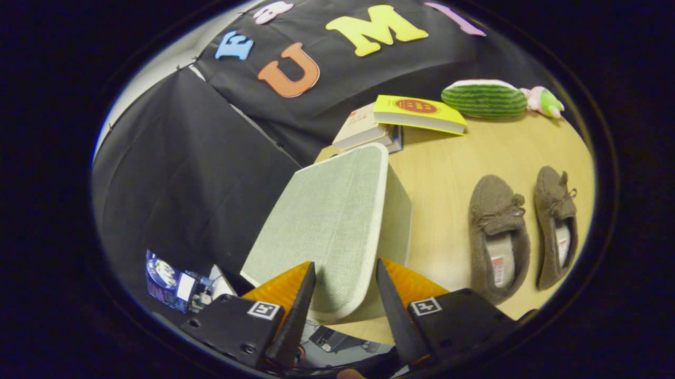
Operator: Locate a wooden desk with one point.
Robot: (449, 158)
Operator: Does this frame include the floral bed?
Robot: No.
